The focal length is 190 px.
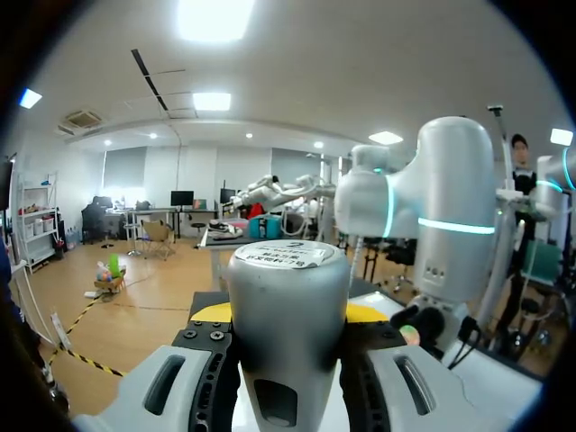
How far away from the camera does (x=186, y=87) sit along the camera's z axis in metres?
1.946

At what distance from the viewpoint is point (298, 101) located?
2665 mm

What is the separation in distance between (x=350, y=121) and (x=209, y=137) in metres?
3.199

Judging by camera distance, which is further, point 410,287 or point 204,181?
point 204,181

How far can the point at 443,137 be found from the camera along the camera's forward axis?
125 mm

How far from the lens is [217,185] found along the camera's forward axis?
15.454 ft

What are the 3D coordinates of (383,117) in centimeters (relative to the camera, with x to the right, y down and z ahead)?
(169.4, -179.4, 278.8)

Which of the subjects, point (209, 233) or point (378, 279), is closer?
point (209, 233)

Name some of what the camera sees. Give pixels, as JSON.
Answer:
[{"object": "grey probe", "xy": [287, 271]}]

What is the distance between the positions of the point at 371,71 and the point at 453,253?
2.419m

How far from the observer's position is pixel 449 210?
12.8 centimetres

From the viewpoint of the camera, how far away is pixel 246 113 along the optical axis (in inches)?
124.94

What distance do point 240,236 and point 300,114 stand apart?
271.4 centimetres

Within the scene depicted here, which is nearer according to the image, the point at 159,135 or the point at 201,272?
the point at 201,272

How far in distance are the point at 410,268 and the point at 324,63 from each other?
3342 millimetres

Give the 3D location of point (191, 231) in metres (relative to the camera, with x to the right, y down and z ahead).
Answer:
(-2.511, 0.392, 4.516)

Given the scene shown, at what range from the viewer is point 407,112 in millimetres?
2315

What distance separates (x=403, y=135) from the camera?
3.351m
